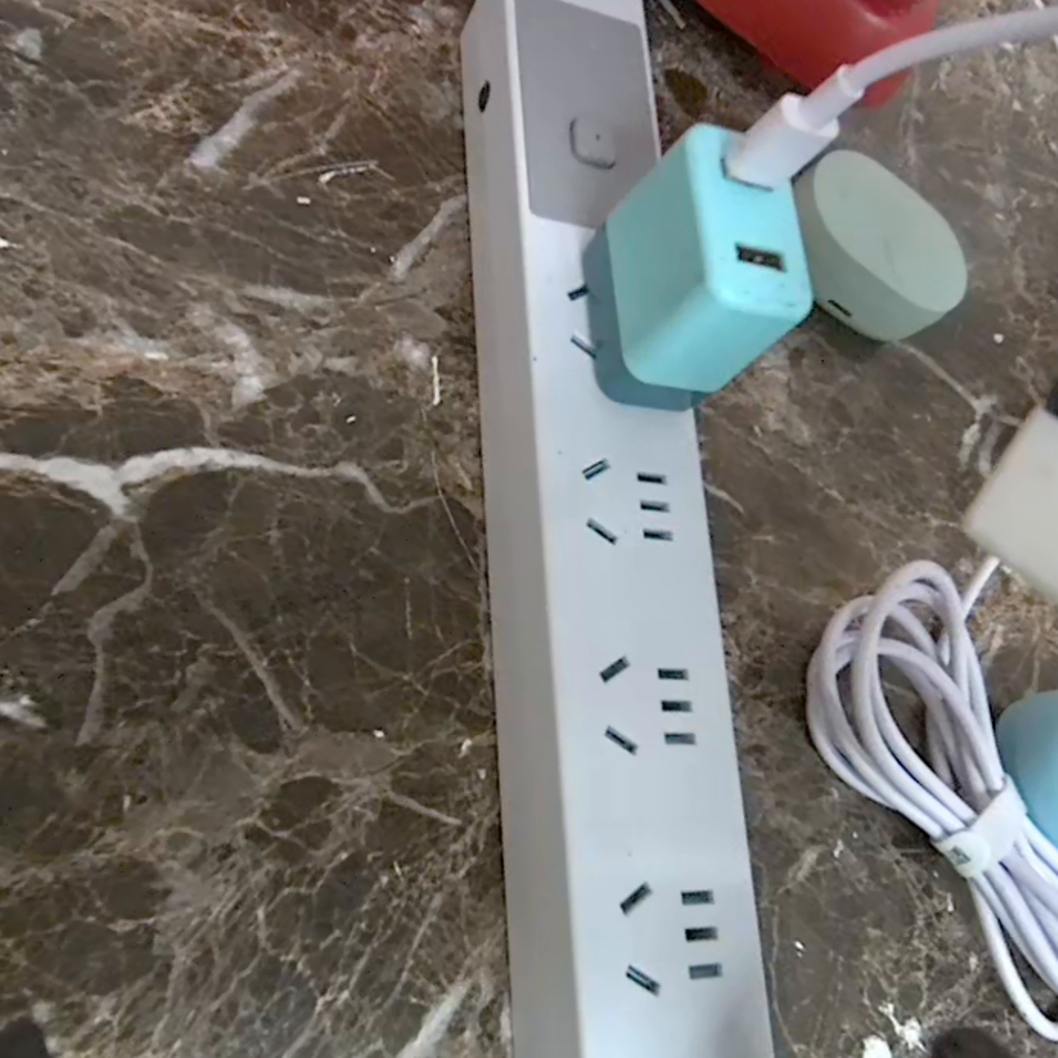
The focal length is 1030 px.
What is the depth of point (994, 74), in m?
0.404
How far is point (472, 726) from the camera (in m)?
0.230
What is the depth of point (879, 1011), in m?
0.249
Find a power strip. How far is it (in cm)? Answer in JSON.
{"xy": [634, 939], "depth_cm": 19.6}
